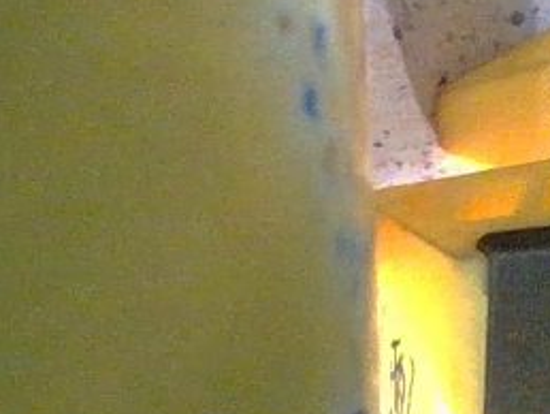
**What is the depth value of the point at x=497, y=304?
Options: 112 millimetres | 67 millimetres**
112 millimetres

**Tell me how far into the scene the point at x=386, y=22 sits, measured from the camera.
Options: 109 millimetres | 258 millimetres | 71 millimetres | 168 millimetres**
168 millimetres

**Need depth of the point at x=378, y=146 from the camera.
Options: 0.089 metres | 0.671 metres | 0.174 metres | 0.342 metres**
0.174 metres

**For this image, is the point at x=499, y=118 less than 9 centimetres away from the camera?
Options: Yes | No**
No

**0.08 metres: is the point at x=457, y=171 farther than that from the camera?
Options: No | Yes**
Yes

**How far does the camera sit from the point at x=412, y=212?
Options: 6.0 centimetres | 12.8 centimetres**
12.8 centimetres

